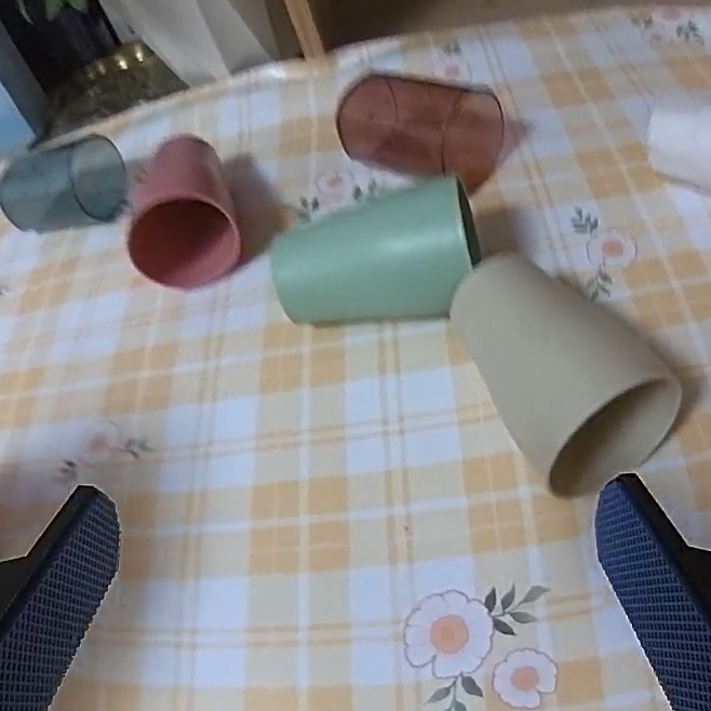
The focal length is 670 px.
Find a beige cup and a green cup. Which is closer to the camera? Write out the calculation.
Beige cup: at (580, 389), depth: about 23.3 cm
Green cup: at (389, 258), depth: about 31.5 cm
Comparison: 23.3 < 31.5
Answer: beige cup
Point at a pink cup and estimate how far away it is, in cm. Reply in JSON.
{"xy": [185, 233], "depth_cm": 42.4}
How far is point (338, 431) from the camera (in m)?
0.323
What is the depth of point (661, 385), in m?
0.250
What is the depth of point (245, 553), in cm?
29.5
